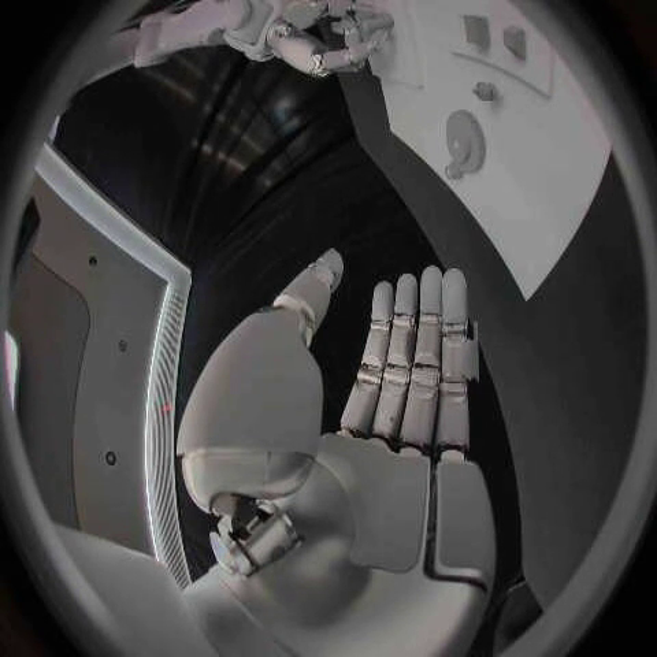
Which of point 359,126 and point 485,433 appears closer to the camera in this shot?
point 485,433

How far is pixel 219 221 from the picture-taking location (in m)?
1.316

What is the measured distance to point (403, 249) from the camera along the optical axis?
0.644 metres

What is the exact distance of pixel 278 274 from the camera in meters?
1.002

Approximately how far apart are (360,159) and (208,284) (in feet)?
4.353

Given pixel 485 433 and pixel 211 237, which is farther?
pixel 211 237

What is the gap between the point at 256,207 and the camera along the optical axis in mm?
1286

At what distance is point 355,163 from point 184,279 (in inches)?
62.46

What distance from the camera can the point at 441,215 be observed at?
266 mm

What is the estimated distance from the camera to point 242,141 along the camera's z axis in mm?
954

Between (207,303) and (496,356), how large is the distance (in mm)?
1583

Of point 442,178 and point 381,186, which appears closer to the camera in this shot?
point 442,178

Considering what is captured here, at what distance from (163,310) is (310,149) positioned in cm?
153.5

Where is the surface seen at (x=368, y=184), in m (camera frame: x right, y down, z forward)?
(0.210, -0.647, 0.915)

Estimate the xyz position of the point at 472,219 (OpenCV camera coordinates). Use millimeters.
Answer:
(182, -114, 185)

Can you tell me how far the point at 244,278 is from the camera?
3.667ft

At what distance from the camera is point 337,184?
3.320 feet

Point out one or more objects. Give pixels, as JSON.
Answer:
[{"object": "board", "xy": [548, 205]}]
